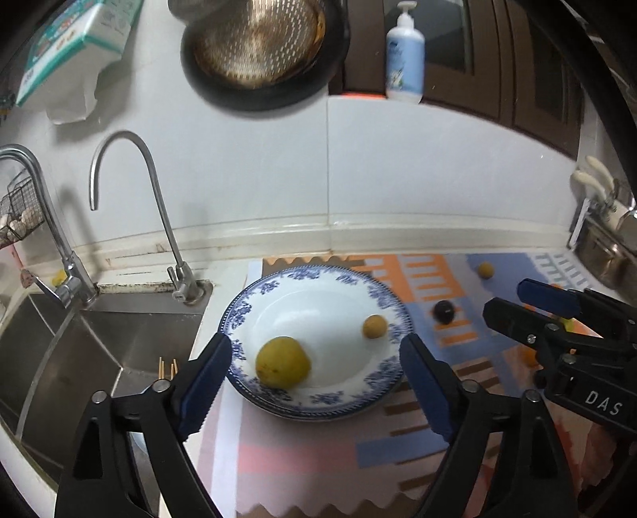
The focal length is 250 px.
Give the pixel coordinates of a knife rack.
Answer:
(605, 223)

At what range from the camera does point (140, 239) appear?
1.242ft

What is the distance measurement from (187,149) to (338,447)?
1.370ft

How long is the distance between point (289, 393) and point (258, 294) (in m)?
0.15

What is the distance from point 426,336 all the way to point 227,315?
0.24 m

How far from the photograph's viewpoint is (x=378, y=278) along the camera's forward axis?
0.35m

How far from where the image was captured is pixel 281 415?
7.12 inches

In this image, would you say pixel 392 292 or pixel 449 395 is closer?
pixel 449 395

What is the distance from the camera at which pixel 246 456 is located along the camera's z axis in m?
0.16

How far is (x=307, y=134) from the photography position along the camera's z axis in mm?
307

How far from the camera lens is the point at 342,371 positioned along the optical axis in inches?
9.03

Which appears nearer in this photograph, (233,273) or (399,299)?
(399,299)

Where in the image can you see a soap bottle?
[405, 51]

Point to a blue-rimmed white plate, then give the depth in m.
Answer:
(338, 406), 0.189 m

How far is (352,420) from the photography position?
18.8 centimetres

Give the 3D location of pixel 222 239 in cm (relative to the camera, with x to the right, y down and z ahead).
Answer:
(-15.5, -5.2, 38.5)

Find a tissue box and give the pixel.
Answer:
(75, 44)

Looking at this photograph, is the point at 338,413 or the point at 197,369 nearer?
the point at 197,369

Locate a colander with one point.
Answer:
[254,44]

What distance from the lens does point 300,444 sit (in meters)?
0.17

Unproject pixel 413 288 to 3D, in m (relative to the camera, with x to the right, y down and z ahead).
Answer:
(0.139, 0.026, 0.328)

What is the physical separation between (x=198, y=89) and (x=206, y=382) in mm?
353

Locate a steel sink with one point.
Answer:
(79, 350)
